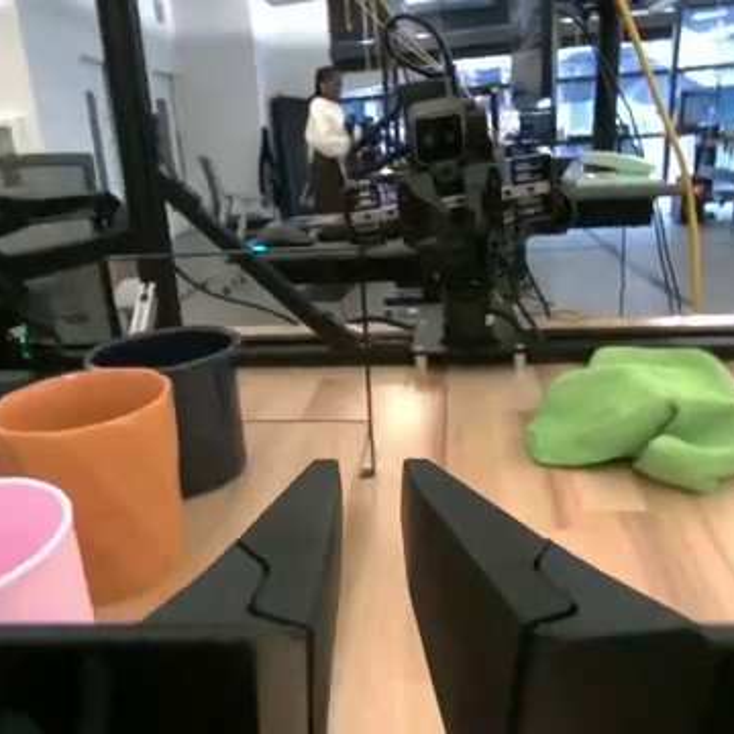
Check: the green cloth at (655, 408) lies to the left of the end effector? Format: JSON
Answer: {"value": false}
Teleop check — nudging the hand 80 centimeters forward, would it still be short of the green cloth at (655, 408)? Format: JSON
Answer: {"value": false}
